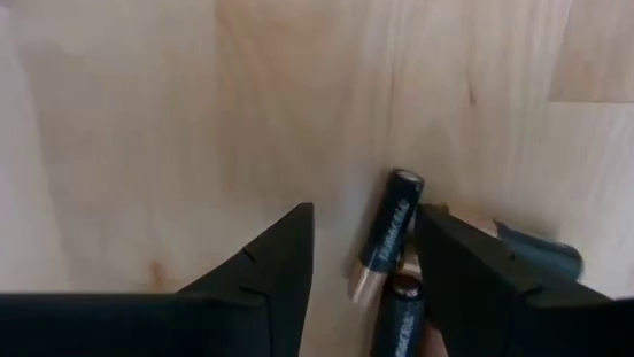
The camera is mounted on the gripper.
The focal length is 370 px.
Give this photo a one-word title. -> Batteries
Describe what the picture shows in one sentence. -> Two black gripper fingers reach toward a few dark batteries with copper-coloured ends lying on a light wooden surface.
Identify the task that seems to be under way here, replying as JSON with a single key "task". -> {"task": "picking up a battery"}
